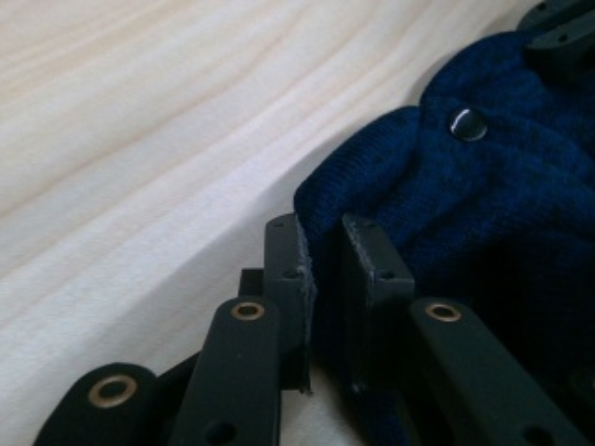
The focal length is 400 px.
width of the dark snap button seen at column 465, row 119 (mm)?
11
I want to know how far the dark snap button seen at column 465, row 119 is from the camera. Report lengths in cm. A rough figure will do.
12
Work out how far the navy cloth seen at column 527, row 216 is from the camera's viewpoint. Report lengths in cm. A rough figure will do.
10
